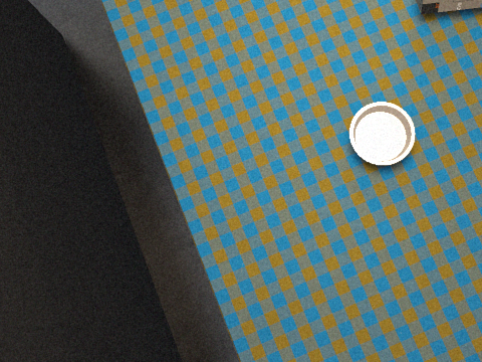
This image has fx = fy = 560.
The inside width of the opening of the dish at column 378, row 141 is 7 cm.
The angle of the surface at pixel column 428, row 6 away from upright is 26°.
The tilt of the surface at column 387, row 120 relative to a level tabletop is 1°.
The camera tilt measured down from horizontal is 78°.
